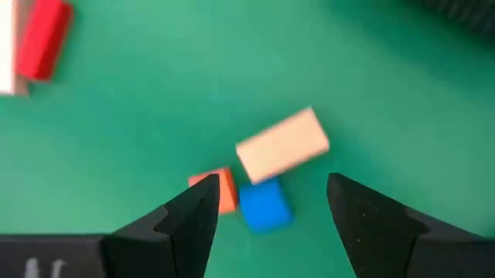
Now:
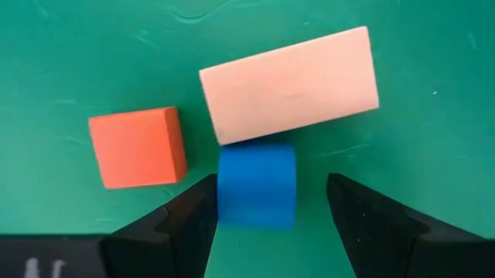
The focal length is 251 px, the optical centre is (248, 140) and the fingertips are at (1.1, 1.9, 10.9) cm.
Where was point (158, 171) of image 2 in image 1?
[224, 203]
